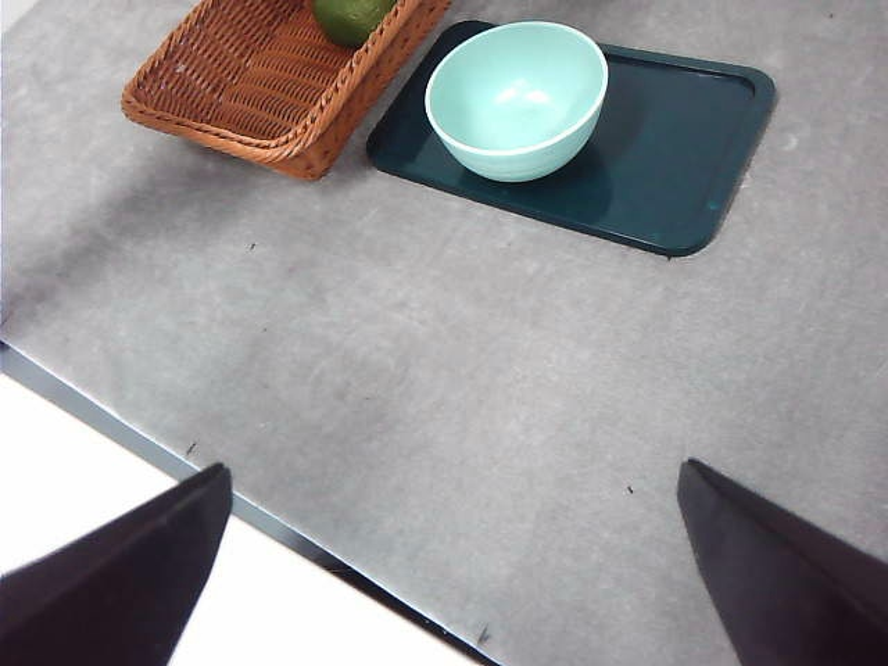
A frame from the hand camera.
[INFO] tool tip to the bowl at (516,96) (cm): 40
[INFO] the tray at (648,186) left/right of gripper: right
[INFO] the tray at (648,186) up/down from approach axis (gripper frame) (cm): up: 1
